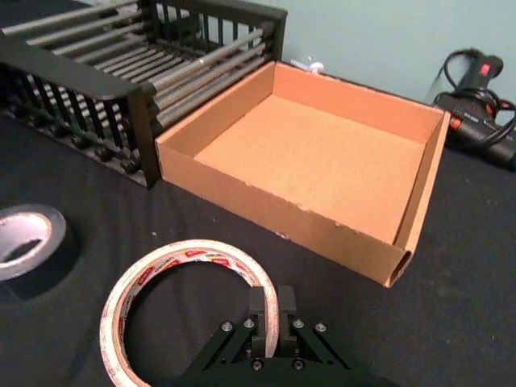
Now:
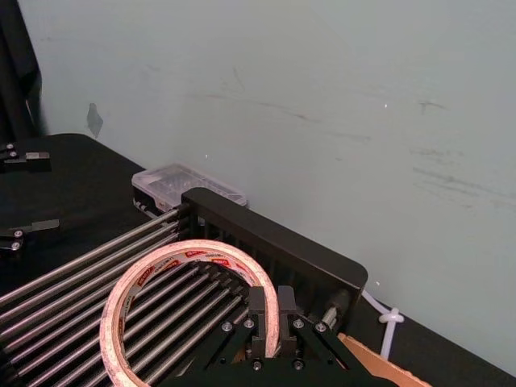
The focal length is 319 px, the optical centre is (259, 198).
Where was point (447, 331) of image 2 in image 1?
[360, 80]
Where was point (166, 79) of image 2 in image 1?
out of view
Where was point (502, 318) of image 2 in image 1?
[393, 50]
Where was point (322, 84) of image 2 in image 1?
out of view
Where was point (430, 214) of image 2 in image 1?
out of view
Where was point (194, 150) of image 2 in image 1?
out of view
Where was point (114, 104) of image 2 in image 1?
out of view
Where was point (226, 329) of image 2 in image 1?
on the gripper
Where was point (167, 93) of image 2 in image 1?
out of view
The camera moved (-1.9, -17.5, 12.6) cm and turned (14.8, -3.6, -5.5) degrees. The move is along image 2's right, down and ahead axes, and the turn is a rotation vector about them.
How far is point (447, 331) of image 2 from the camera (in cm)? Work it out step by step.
Same point in image 1: (360, 80)
Lens distortion: small
Without the rotation = (360, 80) rotated by (-14.8, 3.6, 5.5) degrees = (383, 176)
Parallax in y = 176 - 331 = -155 px
Pixels from centre = 176 - 198 = -22 px
Depth = (focal length * move down - pixels from centre * move ahead) / parallax = (319 * (-17.5) - (-22) * 12.6) / (-155) = (-5582.5 - (-277.2)) / (-155) = -5305.3 / (-155) = 34.2 cm
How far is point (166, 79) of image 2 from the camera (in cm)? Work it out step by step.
Same point in image 1: out of view, so can't triangulate
Depth by eye ~ 48.6 cm
